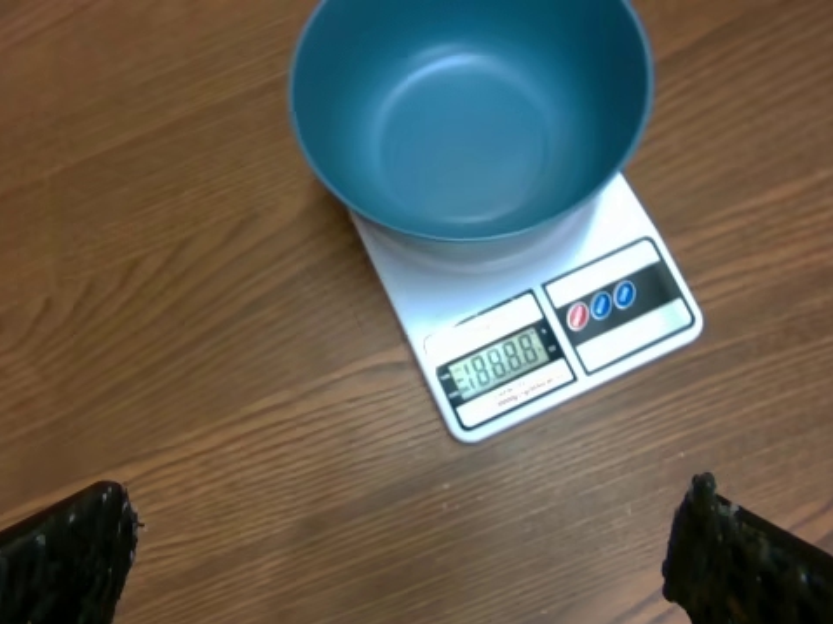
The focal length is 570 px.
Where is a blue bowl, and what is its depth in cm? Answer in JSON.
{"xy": [471, 101], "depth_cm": 32.8}
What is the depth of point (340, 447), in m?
0.323
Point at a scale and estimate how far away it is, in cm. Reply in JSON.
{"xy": [541, 311], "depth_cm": 31.2}
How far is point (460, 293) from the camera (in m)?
0.317
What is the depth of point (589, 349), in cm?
30.8
